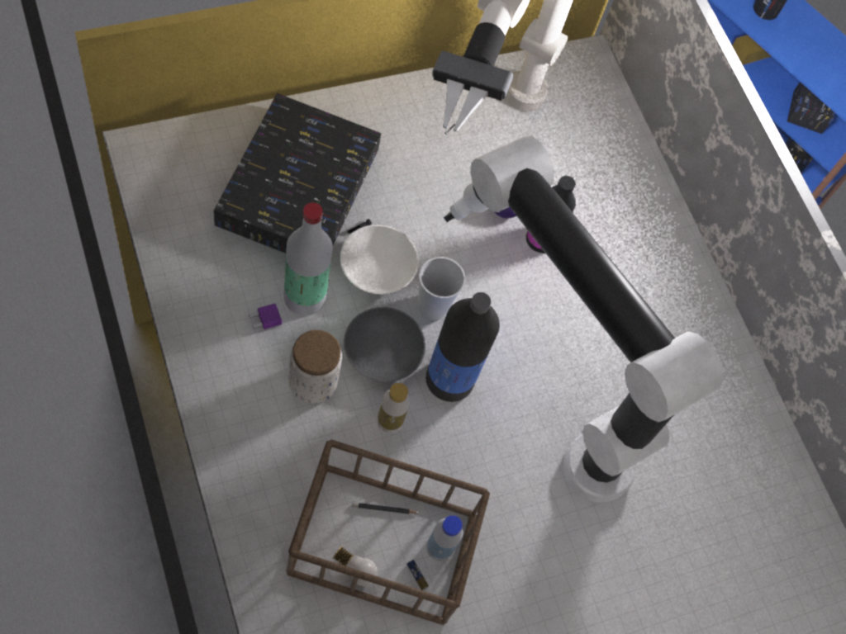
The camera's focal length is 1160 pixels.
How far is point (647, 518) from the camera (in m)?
1.99
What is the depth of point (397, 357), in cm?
205.5
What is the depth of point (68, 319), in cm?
302.2
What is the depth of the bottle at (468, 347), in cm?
187.4
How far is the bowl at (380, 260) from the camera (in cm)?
213.4
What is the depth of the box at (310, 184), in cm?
217.3
